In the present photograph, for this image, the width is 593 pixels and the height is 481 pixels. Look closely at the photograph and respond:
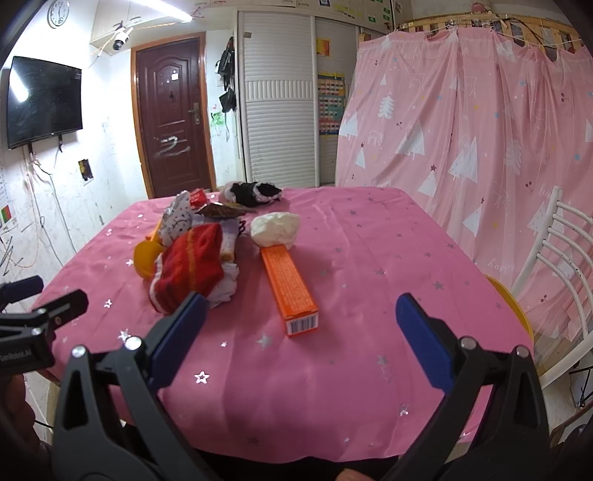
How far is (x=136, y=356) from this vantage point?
55mm

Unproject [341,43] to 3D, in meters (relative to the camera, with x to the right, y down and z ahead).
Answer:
(0.432, -2.038, 1.789)

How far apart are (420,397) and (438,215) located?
1.152 metres

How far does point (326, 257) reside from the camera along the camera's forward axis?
0.241 metres

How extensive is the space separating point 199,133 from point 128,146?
2.981ft

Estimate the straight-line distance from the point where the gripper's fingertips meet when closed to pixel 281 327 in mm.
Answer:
48

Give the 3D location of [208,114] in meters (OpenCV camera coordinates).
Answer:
(-1.046, -1.357, 2.189)

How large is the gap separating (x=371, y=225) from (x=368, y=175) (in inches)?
52.03

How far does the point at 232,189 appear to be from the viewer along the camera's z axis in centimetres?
34.6

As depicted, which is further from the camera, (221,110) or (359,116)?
(221,110)

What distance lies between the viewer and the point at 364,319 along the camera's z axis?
0.539 feet

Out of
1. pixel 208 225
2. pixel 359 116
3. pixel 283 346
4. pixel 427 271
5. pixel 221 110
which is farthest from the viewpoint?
pixel 221 110

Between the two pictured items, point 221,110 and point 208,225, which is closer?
point 208,225

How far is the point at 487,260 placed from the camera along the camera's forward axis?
77.2cm

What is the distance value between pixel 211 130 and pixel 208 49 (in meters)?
1.009

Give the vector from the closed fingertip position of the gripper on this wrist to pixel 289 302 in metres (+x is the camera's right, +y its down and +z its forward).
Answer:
(-0.009, 0.011, 0.025)

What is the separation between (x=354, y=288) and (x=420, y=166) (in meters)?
1.201

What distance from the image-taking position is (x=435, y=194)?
3.464 ft

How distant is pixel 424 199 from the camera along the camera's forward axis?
1129mm

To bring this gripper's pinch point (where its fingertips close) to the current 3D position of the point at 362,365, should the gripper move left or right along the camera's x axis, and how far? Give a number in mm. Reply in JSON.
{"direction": "right", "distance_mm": 39}

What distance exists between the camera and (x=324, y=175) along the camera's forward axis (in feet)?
8.096

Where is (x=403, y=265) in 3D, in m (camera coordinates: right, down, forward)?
(0.109, 0.034, 0.222)

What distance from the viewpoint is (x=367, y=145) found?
146.7 cm

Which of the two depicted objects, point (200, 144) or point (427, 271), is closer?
point (427, 271)

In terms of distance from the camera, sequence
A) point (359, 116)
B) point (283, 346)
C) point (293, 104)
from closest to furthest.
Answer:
1. point (283, 346)
2. point (359, 116)
3. point (293, 104)

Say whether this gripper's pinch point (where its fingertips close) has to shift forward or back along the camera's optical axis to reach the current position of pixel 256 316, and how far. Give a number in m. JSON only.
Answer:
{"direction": "forward", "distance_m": 0.040}

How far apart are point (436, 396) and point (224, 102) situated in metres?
2.262
